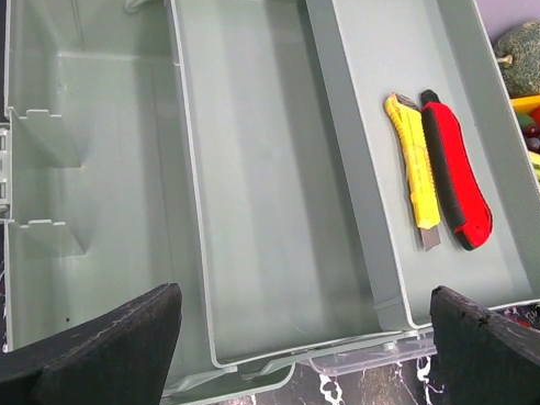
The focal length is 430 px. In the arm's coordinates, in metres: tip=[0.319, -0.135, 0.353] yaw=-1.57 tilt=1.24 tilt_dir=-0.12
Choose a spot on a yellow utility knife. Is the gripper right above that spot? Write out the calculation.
Yellow utility knife: at (403, 111)
Where the gripper would land: (213, 350)
Gap right in the image ≈ 0.138 m
Gap up in the image ≈ 0.208 m
Image right, in the arm's axes = (cos(yaw), sin(yaw)) = (cos(-1.57), sin(-1.57)) = (0.001, -1.000)
Image up, in the arm's axes = (-sin(yaw), cos(yaw)) = (1.000, 0.001)
Move = gap right × image right + gap up × image up = 0.138 × (0.001, -1.000) + 0.208 × (1.000, 0.001) = (0.208, -0.138) m
New position = tip + move = (0.319, -0.135) + (0.208, -0.138) = (0.527, -0.273) m
Distance to move = √(0.208² + (-0.138)²) = 0.250 m
Lined up (within 0.02 m)? 0.250 ≥ 0.02, so no
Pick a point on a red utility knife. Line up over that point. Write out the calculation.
Red utility knife: at (464, 206)
Where the gripper would land: (213, 350)
Gap right in the image ≈ 0.187 m
Gap up in the image ≈ 0.119 m
Image right, in the arm's axes = (cos(yaw), sin(yaw)) = (cos(-1.57), sin(-1.57)) = (0.001, -1.000)
Image up, in the arm's axes = (-sin(yaw), cos(yaw)) = (1.000, 0.001)
Move = gap right × image right + gap up × image up = 0.187 × (0.001, -1.000) + 0.119 × (1.000, 0.001) = (0.119, -0.187) m
New position = tip + move = (0.319, -0.135) + (0.119, -0.187) = (0.438, -0.322) m
Distance to move = √(0.119² + (-0.187)²) = 0.222 m
Lined up before the move (within 0.02 m)? 0.222 ≥ 0.02, so no
